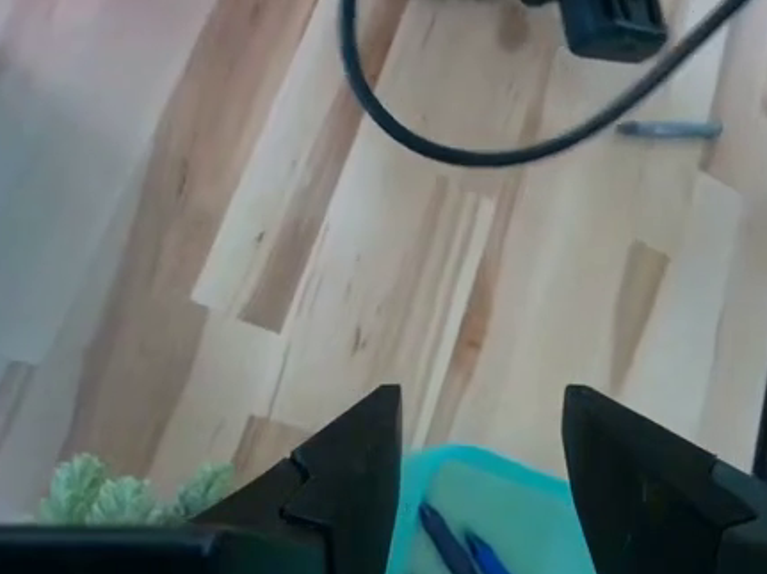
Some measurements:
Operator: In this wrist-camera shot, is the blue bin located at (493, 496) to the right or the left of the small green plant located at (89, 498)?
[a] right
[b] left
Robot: [a]
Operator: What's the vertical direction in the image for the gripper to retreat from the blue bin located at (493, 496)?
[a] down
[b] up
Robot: [b]
